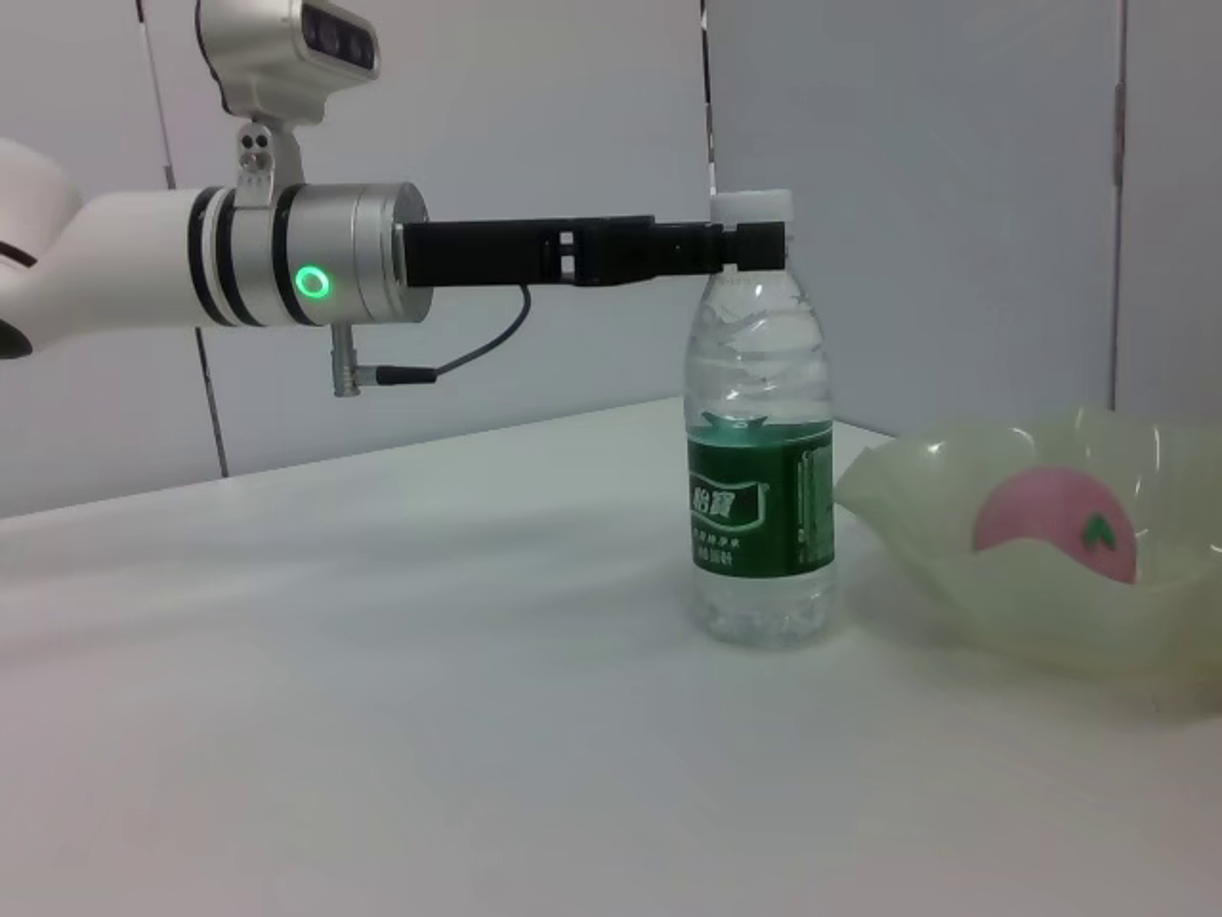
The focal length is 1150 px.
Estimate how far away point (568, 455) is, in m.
0.80
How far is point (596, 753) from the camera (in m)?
0.40
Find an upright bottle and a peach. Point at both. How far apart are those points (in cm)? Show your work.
Upright bottle: at (760, 478), depth ≈ 44.3 cm
Peach: at (1054, 520), depth ≈ 47.1 cm
Offset across the image ≈ 12.3 cm
Depth offset = 47.1 − 44.3 = 2.8 cm
Straight-line distance = √(offset across the image² + depth offset²) = √(12.3² + 2.8²) = 12.6 cm
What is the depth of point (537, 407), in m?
0.92
